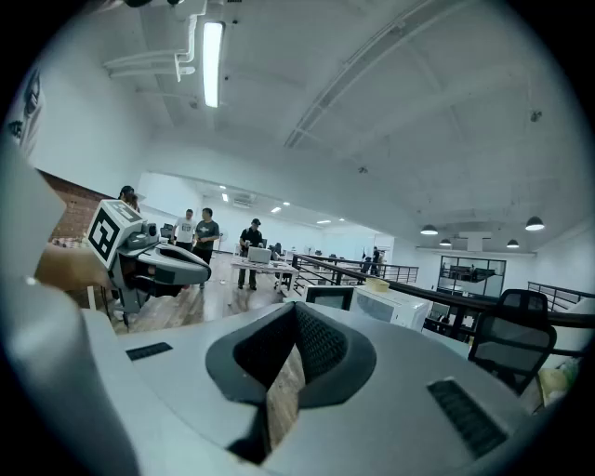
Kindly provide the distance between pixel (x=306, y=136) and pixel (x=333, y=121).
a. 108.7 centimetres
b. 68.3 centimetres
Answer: b
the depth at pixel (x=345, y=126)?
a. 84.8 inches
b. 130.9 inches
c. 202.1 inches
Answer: a
